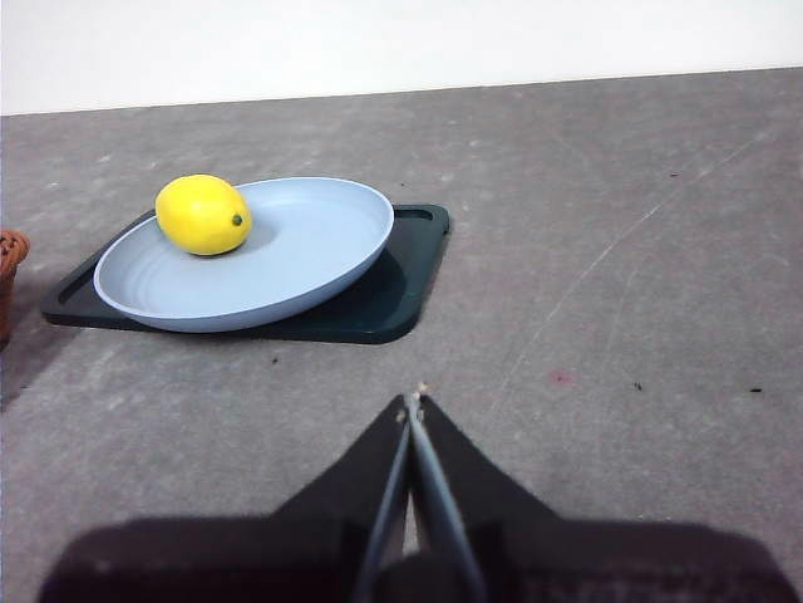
(1) Depth reading at the basket @ x=15, y=245?
Solution: 34.7 centimetres.
(2) I'm curious how wide the lemon @ x=202, y=212 is.
Solution: 6.3 centimetres.
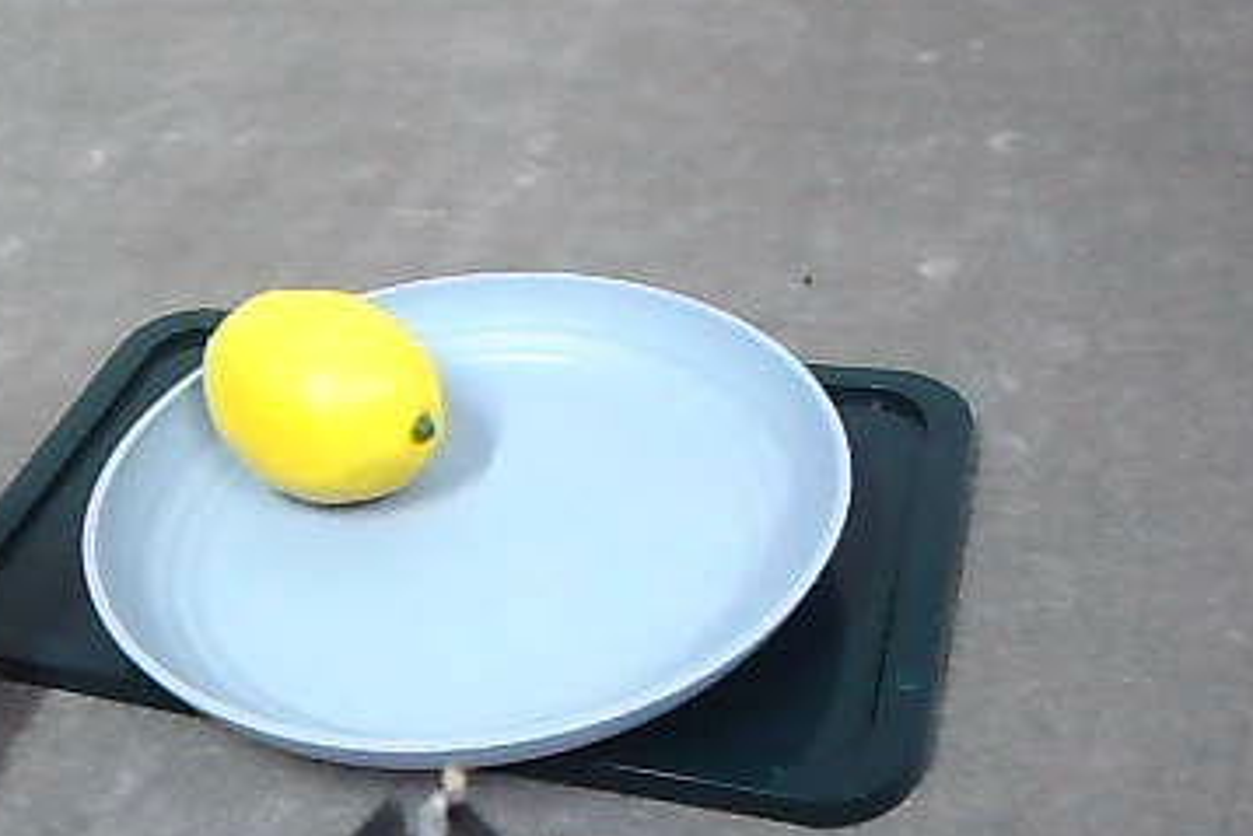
(3) Depth reading at the lemon @ x=320, y=386?
Solution: 40.8 centimetres.
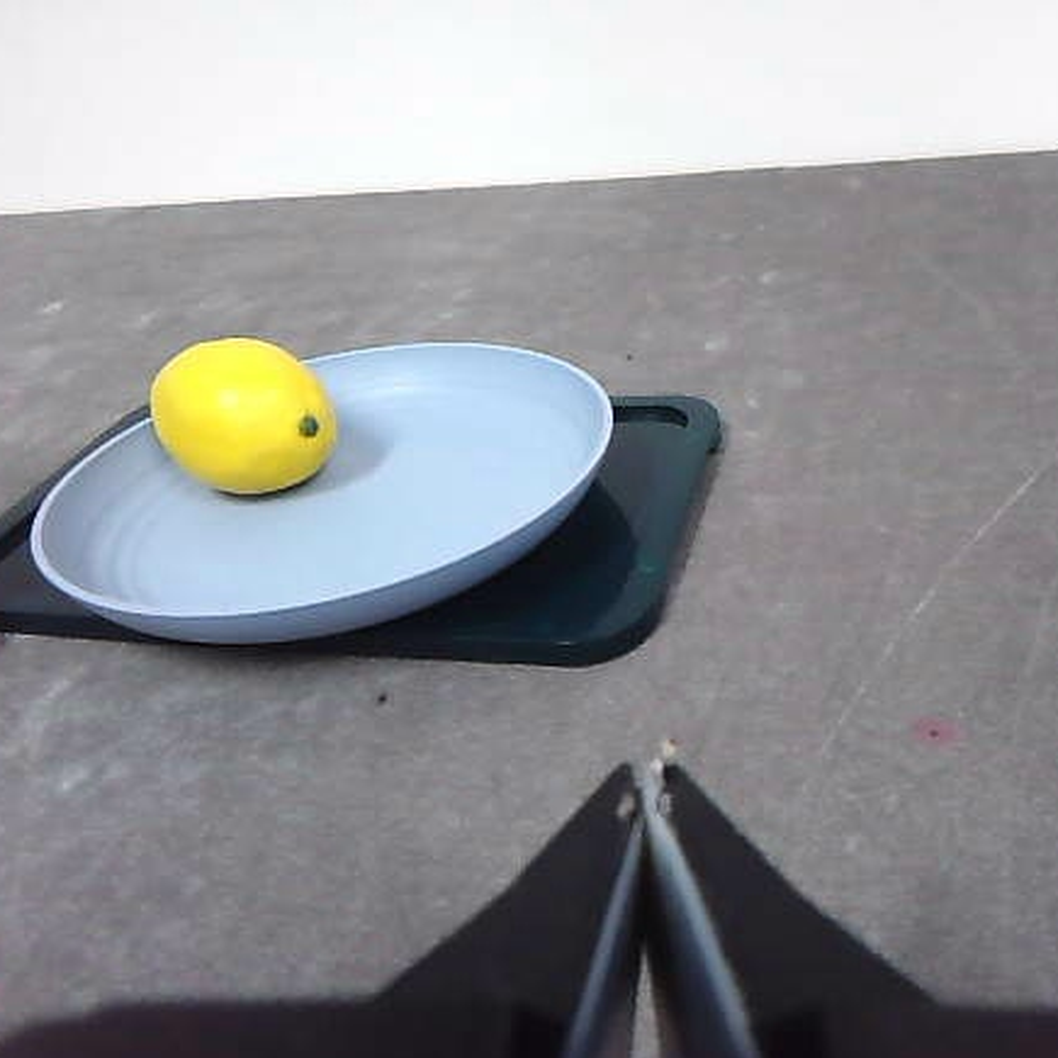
(4) Depth reading at the light blue plate @ x=473, y=443?
Solution: 42.6 centimetres.
